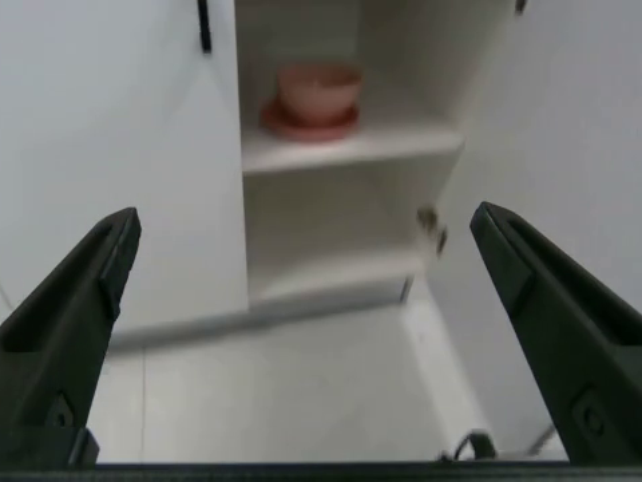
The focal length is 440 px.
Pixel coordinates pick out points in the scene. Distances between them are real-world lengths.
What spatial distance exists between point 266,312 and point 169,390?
245 mm

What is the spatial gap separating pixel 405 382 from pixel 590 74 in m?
0.58

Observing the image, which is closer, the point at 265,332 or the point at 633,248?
the point at 633,248

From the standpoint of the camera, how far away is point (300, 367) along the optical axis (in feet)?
2.79

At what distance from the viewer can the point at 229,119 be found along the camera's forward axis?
0.58 meters

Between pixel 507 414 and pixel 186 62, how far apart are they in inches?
29.98

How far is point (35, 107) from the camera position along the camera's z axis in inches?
19.72

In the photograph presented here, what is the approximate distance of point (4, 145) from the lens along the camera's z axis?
51.5 centimetres

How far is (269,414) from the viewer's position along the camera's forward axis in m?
0.78

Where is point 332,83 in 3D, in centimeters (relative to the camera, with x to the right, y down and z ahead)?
(1.9, -27.6, 78.2)

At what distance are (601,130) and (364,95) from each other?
1.392ft

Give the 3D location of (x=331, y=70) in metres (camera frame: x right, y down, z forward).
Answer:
(0.017, -0.303, 0.791)

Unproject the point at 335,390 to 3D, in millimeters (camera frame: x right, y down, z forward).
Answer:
(25, 281, 823)

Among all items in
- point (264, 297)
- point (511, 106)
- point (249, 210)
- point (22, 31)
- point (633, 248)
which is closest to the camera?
point (22, 31)

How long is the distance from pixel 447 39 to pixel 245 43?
1.609 ft

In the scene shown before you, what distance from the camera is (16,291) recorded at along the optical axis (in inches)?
25.28

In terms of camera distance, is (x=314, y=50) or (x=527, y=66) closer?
(x=527, y=66)

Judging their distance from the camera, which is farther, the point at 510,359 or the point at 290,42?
the point at 290,42

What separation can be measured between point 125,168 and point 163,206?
0.260 feet

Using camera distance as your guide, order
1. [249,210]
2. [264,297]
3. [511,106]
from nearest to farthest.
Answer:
[511,106]
[264,297]
[249,210]

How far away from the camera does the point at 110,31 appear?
47.8 cm

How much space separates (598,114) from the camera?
54.1 centimetres

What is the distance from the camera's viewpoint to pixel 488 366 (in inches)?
32.00
